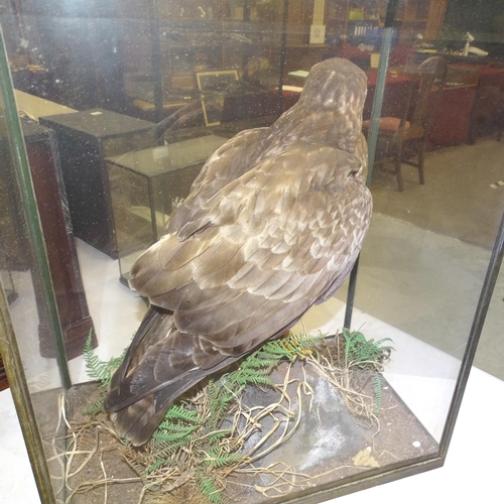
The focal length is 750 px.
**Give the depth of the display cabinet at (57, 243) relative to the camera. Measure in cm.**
Around 163 cm.

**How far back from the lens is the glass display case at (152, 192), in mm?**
Around 1752 mm.

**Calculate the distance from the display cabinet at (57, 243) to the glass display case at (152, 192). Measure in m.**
Around 0.26 m.

